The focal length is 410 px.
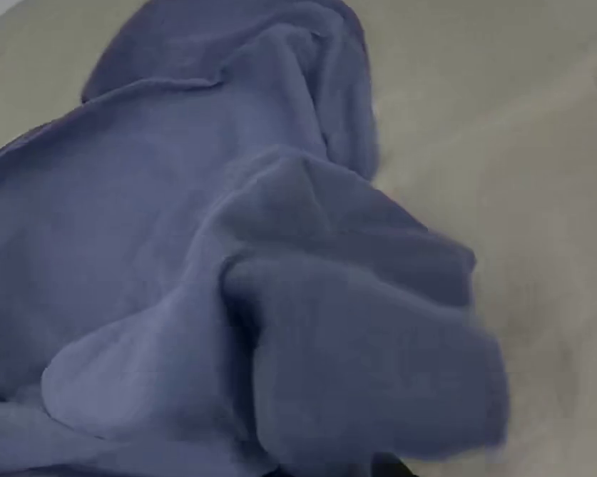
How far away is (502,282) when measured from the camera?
151mm

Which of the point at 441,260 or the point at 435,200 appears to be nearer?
the point at 441,260

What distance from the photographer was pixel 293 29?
25.2 centimetres

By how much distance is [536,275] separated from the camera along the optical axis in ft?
0.48

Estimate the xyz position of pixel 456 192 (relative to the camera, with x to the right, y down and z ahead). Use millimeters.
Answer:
(71, -22, 176)

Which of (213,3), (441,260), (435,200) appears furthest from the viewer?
(213,3)

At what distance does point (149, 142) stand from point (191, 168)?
1.67 inches

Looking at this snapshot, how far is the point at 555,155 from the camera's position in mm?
172

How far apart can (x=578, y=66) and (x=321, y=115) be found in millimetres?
162

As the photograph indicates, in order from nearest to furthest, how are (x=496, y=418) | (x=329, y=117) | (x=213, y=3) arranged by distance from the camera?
(x=496, y=418) < (x=329, y=117) < (x=213, y=3)

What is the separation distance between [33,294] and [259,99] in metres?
0.18

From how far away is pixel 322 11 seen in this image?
0.865ft

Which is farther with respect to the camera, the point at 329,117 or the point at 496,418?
the point at 329,117

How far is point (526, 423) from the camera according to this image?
125 millimetres

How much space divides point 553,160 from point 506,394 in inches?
4.59

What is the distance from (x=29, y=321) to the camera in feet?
0.69

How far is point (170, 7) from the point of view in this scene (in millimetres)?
319

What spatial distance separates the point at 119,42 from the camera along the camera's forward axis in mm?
319

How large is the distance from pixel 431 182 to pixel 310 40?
0.14 m

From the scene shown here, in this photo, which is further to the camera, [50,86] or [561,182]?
[50,86]

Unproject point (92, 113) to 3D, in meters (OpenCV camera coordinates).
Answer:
(-0.146, -0.090, 0.257)

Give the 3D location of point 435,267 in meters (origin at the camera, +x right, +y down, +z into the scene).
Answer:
(0.054, 0.011, 0.155)
